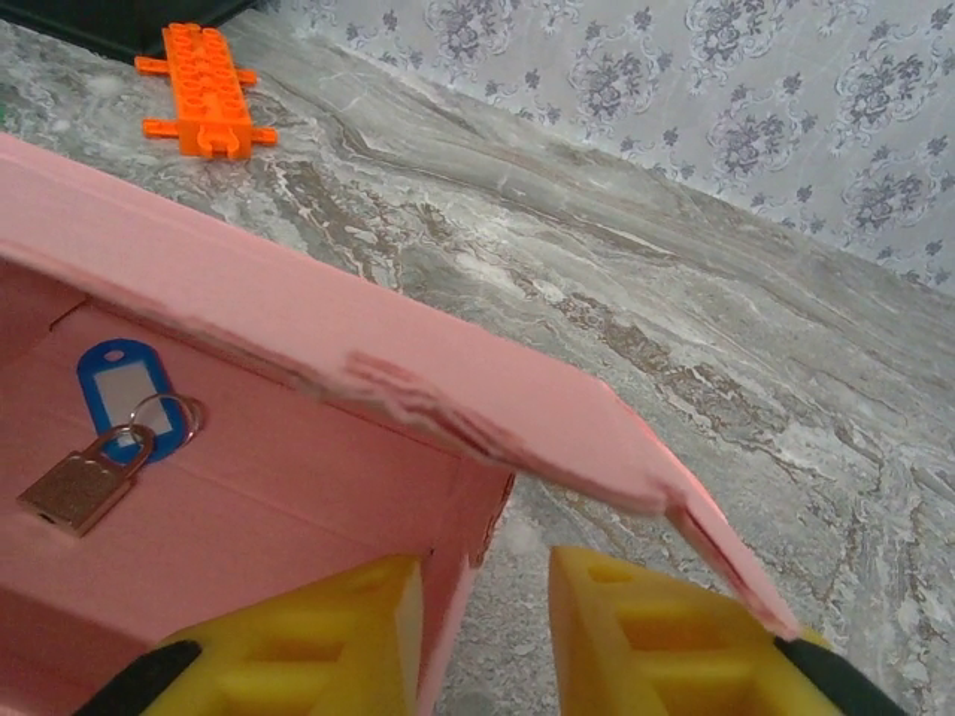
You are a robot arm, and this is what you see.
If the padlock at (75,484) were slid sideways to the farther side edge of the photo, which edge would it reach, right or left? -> Right.
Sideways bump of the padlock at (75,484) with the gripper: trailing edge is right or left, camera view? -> Right.
